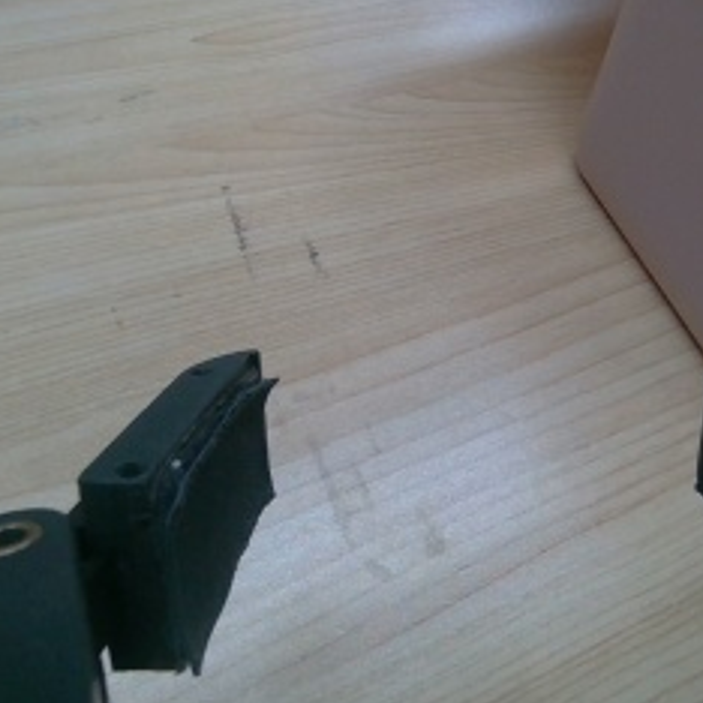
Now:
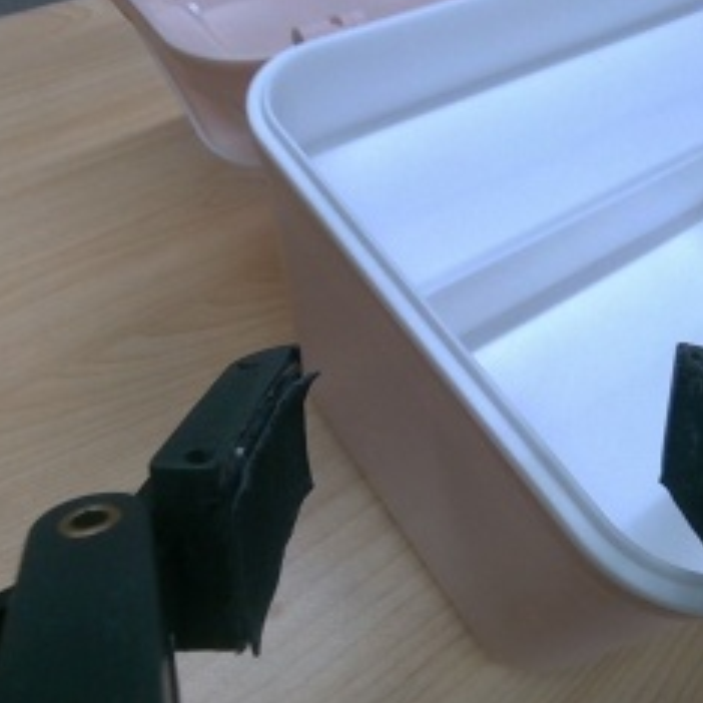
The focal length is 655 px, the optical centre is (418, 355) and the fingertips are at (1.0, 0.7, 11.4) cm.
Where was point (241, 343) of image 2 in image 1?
[505, 121]
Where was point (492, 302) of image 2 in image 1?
out of view
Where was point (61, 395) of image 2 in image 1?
[332, 129]
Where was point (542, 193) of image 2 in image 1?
out of view
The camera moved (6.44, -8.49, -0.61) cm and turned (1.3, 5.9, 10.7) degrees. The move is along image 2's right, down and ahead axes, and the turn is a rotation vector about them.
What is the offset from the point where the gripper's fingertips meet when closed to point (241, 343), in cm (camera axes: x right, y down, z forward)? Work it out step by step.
Match in image 1: (505, 121)
Lens distortion: small
With the camera's turn undone = (505, 121) rotated by (-1.3, -5.9, -10.7) degrees = (394, 133)
Shift in y = 133 − 343 = -210 px
Pixels from centre = 133 − 355 = -222 px
Depth = (focal length × move down − pixels from centre × move ahead) / shift = (655 × (-8.49) − (-222) × (-0.61)) / (-210) = (-5560.95 − 135.42) / (-210) = -5696.37 / (-210) = 27.1 cm
Right of the camera = (x − centre x) × depth / focal length = (241 − 418) × 27.1 / 655 = -7.3 cm
Down from the camera = (y − centre y) × depth / focal length = (343 − 355) × 27.1 / 655 = -0.5 cm
Offset = (right, down, depth) − fingertips = (-7.3, -0.5, 27.1) − (1.0, 0.7, 11.4) = (-8.3, -1.2, 15.7) cm
Is that point where the fingertips would close? no
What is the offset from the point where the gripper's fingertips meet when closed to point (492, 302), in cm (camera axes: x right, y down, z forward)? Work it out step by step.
Match in image 1: out of view, so can't triangulate
Estimated depth ≈ 16.2 cm
Right of the camera = (x − centre x) × depth / focal length = (492 − 418) × 16.2 / 655 = 1.8 cm
Down from the camera = (y − centre y) × depth / focal length = (302 − 355) × 16.2 / 655 = -1.3 cm
Offset = (right, down, depth) − fingertips = (1.8, -1.3, 16.2) − (1.0, 0.7, 11.4) = (0.8, -2.0, 4.8) cm
Is that point where the fingertips would close? no
